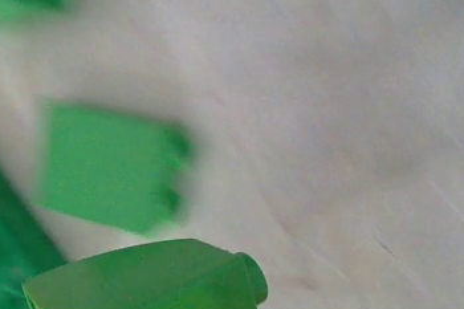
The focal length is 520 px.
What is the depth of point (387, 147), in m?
0.134
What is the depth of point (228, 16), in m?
0.141
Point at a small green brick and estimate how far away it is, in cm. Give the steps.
Pixel: (114, 163)
Endpoints: (45, 155), (175, 182)
Span in pixels = √((175 − 45)² + (182 − 155)²) = 133 px
True span ≈ 3.8 cm
Depth = focal length × true span / span in pixels = 520 × 3.8 / 133 = 14.9 cm
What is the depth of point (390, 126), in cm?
13.3
